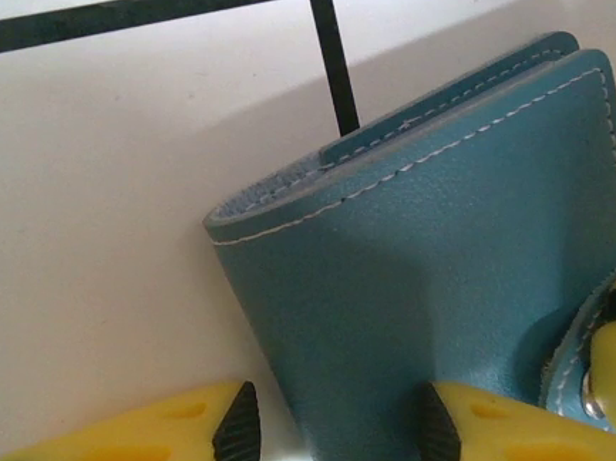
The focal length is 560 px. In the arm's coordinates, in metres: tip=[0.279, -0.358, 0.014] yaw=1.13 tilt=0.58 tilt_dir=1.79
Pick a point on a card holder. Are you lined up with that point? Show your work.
Card holder: pixel (436, 246)
Where the gripper would land: (338, 406)
Error right in the picture ≈ 0.011 m
Error up in the picture ≈ 0.027 m
Picture right, in the arm's axes = (cos(yaw), sin(yaw)) = (cos(1.13), sin(1.13)) = (0.427, 0.904)
Picture up, in the arm's axes = (-sin(yaw), cos(yaw)) = (-0.904, 0.427)
Move = error right × picture right + error up × picture up = 0.011 × (0.427, 0.904) + 0.027 × (-0.904, 0.427) = (-0.020, 0.021) m
Target = tip + move = (0.279, -0.358) + (-0.020, 0.021) = (0.259, -0.337) m
Distance to move = √((-0.020)² + 0.021²) = 0.029 m
Lined up (within 0.02 m)? 0.029 ≥ 0.02, so no
